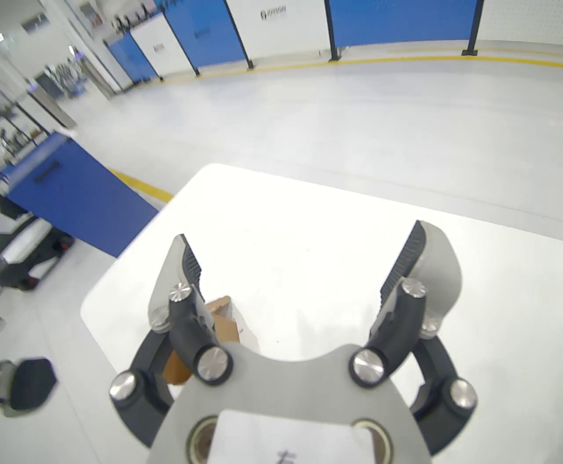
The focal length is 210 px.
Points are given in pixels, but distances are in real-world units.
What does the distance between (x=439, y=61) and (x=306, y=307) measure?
2824mm

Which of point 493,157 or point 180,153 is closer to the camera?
point 493,157

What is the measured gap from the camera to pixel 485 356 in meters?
0.285

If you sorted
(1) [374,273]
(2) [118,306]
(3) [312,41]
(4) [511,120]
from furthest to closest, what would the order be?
(3) [312,41] → (4) [511,120] → (2) [118,306] → (1) [374,273]

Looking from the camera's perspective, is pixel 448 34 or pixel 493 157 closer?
pixel 493 157

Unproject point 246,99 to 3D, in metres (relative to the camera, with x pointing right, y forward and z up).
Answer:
(-0.540, 2.751, 1.574)

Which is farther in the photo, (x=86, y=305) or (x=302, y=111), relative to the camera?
(x=302, y=111)

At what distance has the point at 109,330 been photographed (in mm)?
468

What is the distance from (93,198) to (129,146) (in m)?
2.411

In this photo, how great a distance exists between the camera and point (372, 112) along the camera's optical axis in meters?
1.819

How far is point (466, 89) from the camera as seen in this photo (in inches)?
65.85

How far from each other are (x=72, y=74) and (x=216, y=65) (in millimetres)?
4140

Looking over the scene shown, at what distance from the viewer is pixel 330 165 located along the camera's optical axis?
62.46 inches

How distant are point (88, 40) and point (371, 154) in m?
6.699

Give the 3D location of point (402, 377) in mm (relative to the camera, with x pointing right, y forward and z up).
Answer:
(168, 298, -234)

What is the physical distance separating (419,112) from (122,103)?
6.174 m

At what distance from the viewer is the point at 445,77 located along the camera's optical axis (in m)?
1.843

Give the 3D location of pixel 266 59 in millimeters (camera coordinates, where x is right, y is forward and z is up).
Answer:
(-354, 3398, 2625)

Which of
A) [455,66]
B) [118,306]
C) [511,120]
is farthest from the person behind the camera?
[455,66]

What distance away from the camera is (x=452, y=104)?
1.608m

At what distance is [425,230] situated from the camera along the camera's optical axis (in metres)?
0.084

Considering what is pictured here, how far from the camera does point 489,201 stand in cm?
108.9

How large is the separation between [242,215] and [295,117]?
186.6 cm
